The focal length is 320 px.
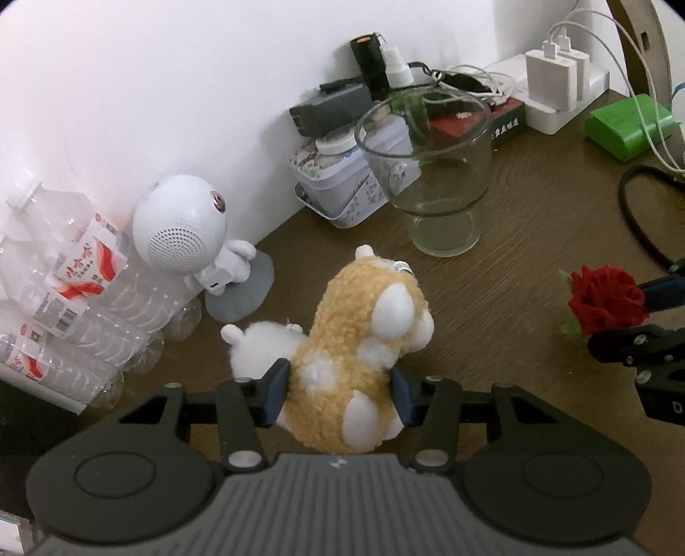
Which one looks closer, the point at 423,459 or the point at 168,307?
the point at 423,459

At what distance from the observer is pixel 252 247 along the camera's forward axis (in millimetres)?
285

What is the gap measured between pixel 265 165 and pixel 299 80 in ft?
0.300

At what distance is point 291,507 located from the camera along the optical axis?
4.6cm

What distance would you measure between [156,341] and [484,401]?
32.6 centimetres

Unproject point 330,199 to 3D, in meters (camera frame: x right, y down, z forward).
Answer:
(-0.009, -0.077, 0.272)

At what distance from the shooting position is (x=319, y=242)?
0.304 metres

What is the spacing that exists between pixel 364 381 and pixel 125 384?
329mm

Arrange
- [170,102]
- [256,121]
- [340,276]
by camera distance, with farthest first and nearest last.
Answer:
[256,121] > [170,102] > [340,276]

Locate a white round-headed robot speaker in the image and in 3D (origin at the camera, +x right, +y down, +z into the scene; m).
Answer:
(184,235), at (-0.115, -0.039, 0.216)

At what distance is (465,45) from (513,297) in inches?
13.25

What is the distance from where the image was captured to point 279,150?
291 mm

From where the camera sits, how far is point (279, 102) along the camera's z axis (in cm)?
25.9

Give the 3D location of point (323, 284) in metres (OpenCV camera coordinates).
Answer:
(-0.015, -0.003, 0.275)

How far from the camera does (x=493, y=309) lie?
20.7 centimetres

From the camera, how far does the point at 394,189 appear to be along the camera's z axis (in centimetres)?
19.1

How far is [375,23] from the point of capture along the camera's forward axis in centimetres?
24.2

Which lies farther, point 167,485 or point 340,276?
point 340,276

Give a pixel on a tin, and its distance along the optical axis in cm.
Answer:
(339, 179), 25.5 cm
